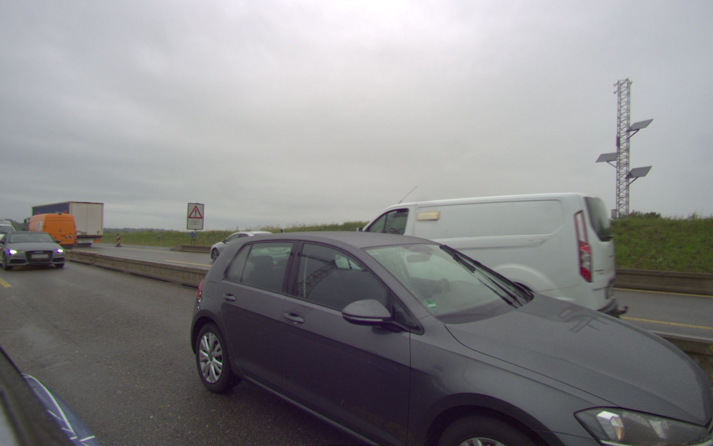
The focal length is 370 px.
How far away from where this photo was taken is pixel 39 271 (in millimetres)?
13712

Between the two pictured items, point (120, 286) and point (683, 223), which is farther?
point (120, 286)

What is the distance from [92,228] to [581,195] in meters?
37.2

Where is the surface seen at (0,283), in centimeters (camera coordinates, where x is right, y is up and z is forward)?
(-1013, -173, 1072)

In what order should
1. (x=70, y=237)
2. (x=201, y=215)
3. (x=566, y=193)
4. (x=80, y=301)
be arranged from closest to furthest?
(x=566, y=193)
(x=80, y=301)
(x=70, y=237)
(x=201, y=215)

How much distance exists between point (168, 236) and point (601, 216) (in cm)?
5163

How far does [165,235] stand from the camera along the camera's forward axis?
4917 cm

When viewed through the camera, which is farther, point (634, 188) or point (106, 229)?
point (106, 229)

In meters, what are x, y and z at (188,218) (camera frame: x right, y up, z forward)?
(-12.59, 0.24, 28.68)

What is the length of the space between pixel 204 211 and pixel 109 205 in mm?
9034

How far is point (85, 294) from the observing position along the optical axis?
8794 mm

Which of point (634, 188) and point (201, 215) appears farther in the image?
point (201, 215)

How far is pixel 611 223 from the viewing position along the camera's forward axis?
14.4 ft

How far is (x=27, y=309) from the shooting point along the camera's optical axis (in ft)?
23.3

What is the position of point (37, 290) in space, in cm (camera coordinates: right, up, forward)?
(-799, -171, 944)

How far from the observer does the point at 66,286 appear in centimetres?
1008

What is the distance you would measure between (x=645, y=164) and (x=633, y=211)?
0.52m

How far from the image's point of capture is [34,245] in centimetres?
1455

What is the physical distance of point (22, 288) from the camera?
975cm

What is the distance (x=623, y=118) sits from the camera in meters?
4.25

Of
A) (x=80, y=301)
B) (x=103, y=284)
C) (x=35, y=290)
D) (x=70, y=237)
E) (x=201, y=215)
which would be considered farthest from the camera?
(x=201, y=215)

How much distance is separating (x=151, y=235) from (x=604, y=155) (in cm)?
5629

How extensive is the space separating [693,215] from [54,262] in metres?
18.5
